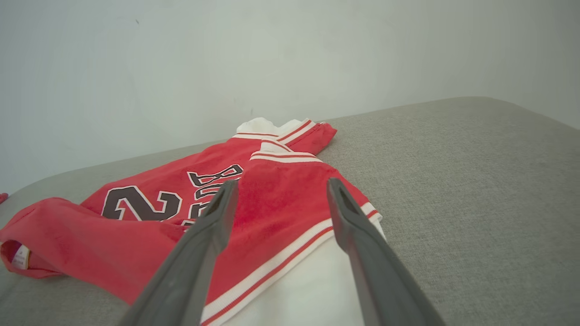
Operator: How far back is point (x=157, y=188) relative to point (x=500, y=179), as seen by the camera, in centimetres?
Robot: Roughly 4.9 centimetres.
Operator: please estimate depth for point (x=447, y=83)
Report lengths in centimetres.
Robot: Roughly 51.3 centimetres.
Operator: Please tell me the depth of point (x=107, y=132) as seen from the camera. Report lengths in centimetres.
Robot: Roughly 60.3 centimetres.
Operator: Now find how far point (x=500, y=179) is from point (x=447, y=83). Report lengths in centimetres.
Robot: Roughly 43.1 centimetres.
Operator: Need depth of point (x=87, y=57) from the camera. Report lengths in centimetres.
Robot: Roughly 49.9 centimetres.
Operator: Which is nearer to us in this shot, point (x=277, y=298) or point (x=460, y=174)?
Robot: Point (x=277, y=298).
